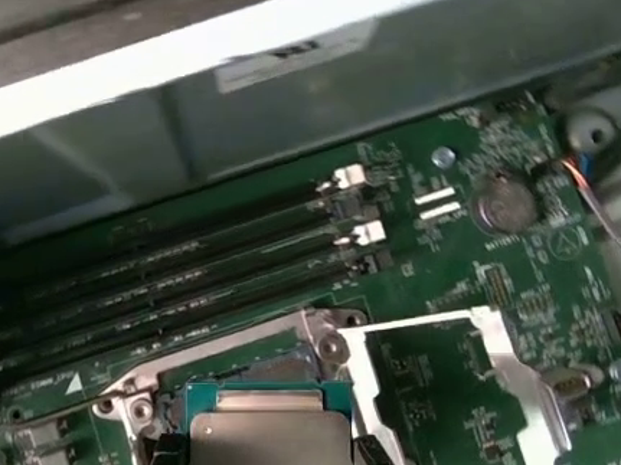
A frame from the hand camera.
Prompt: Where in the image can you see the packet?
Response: Packet not visible

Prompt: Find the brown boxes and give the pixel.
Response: No brown boxes in this image

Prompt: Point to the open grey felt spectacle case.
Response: No open grey felt spectacle case in this image

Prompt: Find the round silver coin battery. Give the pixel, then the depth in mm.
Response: (507, 205), 205 mm

